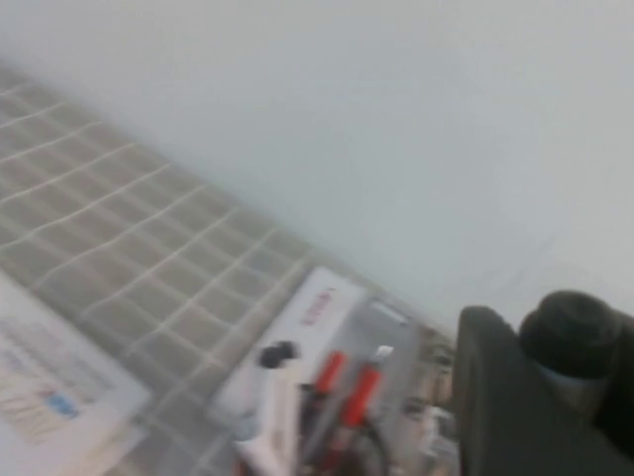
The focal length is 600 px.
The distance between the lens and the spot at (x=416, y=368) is 56.4 cm.
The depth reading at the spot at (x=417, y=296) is 63.2 cm.
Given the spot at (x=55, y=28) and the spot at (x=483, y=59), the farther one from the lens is the spot at (x=55, y=28).
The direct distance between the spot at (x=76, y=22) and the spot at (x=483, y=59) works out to 47.0 cm.
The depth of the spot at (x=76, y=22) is 69.5 cm.
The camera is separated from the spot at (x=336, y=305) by 59.1 cm.
